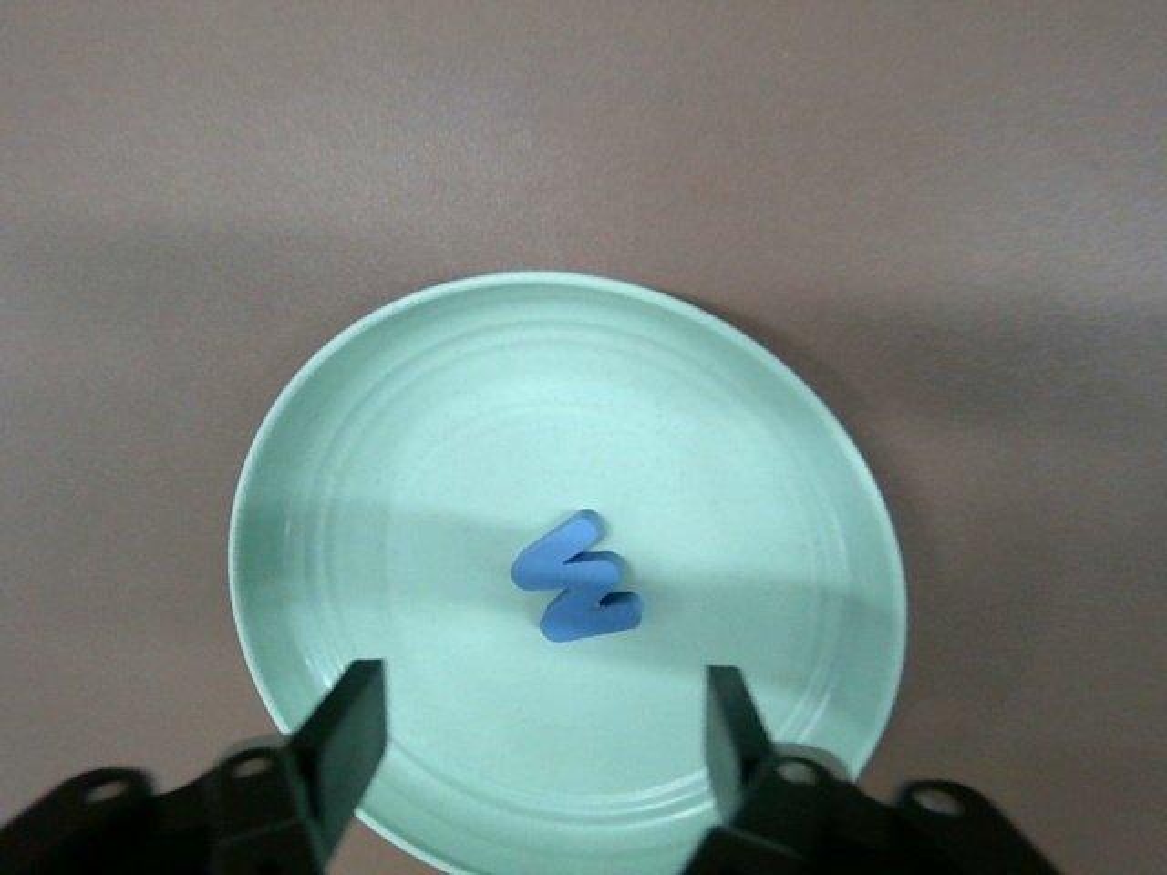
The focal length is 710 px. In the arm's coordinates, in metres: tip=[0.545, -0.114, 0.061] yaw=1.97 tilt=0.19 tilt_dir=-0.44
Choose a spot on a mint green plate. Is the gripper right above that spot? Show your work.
Mint green plate: pixel (484, 409)
Going straight down, the gripper lands at: (581, 607)
Gap right in the picture: about -0.030 m
Gap up in the picture: about 0.060 m
Picture right, in the arm's axes = (cos(yaw), sin(yaw)) = (cos(1.97), sin(1.97)) = (-0.389, 0.921)
Picture up, in the arm's axes = (-sin(yaw), cos(yaw)) = (-0.921, -0.389)
Move = gap right * picture right + gap up * picture up = -0.030 * (-0.389, 0.921) + 0.060 * (-0.921, -0.389) = (-0.044, -0.051) m
New position = tip + move = (0.545, -0.114) + (-0.044, -0.051) = (0.501, -0.165) m
Length of the move = sqrt((-0.044)^2 + (-0.051)^2) = 0.067 m
Lined up (within 0.02 m)? 0.067 >= 0.02, so no
